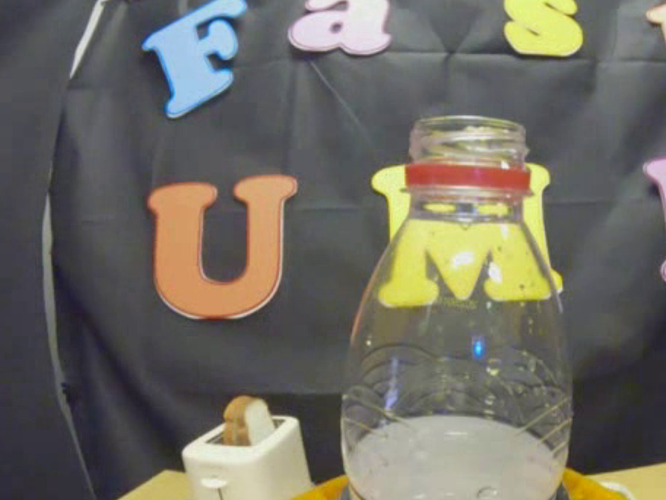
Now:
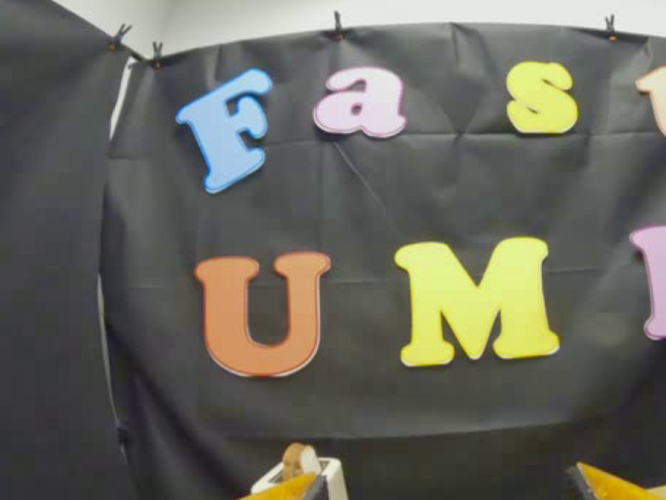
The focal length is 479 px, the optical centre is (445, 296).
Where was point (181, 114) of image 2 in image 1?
[149, 42]
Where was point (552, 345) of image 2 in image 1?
[553, 287]
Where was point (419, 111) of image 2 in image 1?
[406, 30]
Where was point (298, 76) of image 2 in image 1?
[276, 0]
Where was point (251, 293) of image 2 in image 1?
[208, 222]
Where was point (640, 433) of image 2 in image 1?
[654, 396]
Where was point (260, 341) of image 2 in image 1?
[215, 277]
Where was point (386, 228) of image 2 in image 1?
[363, 150]
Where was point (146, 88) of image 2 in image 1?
[116, 21]
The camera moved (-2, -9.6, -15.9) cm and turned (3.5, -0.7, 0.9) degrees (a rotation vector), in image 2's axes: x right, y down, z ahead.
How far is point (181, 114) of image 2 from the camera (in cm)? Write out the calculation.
Match in image 1: (149, 42)
Lens distortion: too large to triangulate
Depth by eye ≈ 107.8 cm
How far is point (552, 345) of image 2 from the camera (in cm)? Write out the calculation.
Match in image 1: (553, 287)
Lens distortion: too large to triangulate
Depth by eye ≈ 104.2 cm
